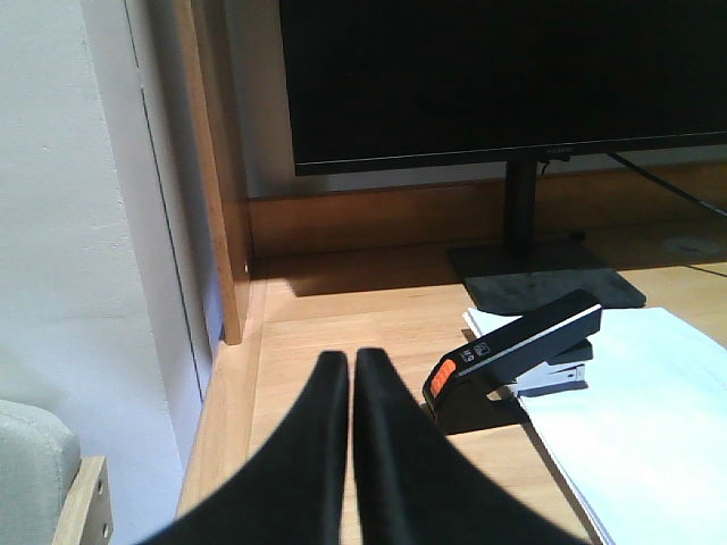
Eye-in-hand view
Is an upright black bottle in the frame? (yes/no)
no
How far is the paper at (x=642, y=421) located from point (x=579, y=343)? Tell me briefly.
Roughly 2.7 inches.
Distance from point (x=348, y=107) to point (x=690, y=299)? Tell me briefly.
My estimate is 15.9 inches.
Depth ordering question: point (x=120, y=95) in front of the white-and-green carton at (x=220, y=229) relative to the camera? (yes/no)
I can't answer that: there isn't a white-and-green carton in the photo.
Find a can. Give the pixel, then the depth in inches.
I don't see any can in this image.
